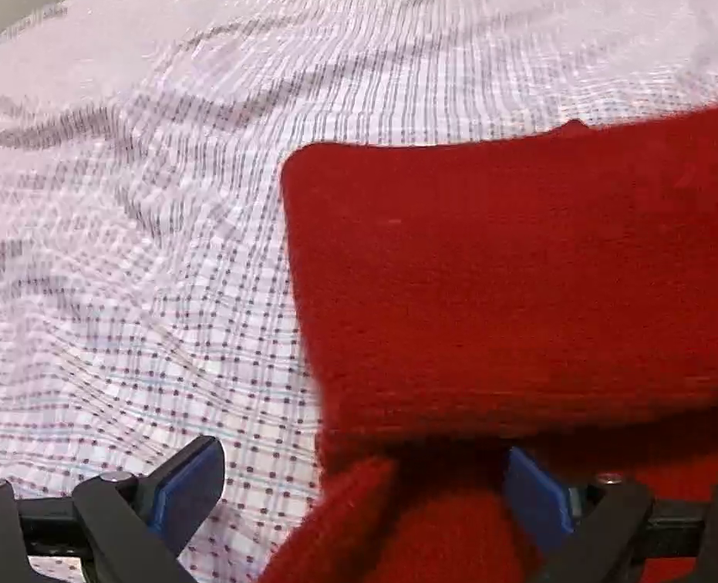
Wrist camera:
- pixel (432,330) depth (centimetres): 17.6
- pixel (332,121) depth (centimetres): 34.7
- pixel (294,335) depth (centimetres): 21.6
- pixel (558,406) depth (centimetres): 14.8
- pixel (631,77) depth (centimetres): 37.5
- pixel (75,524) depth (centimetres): 8.6
